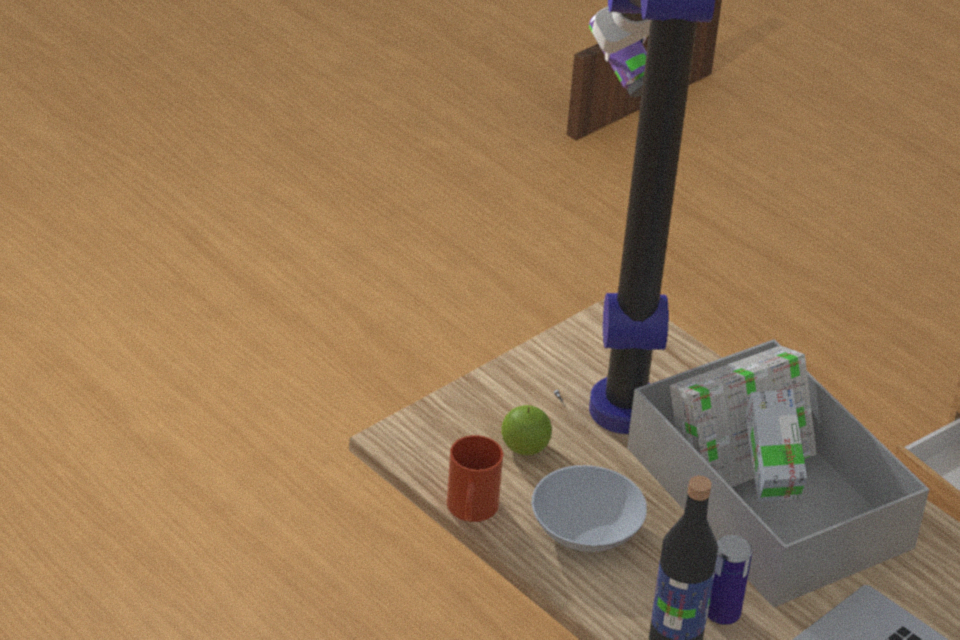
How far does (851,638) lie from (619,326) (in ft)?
1.897

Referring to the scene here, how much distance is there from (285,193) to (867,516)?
2466 millimetres

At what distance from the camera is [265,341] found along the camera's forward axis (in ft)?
16.950

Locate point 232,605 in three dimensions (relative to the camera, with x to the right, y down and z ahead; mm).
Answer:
(-472, 544, 4556)

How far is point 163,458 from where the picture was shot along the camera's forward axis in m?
4.862

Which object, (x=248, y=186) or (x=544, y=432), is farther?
(x=248, y=186)

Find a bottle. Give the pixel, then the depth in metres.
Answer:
[686,571], 3.223 metres

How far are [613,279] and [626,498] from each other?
1.903 meters

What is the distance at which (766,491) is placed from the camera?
3.460m

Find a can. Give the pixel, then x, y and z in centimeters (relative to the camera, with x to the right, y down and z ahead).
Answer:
(730, 579), at (34.8, 36.1, 332.5)

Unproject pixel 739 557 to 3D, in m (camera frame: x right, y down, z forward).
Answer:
(0.359, 0.328, 3.305)

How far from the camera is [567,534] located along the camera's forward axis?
3507 millimetres

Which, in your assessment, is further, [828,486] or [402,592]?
[402,592]

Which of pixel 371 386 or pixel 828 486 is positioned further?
pixel 371 386

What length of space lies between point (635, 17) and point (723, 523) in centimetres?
78.2

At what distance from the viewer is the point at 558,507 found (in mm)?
3541

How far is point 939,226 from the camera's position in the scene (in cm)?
563.5

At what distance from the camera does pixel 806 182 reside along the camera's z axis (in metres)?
5.742

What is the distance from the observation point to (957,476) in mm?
4541
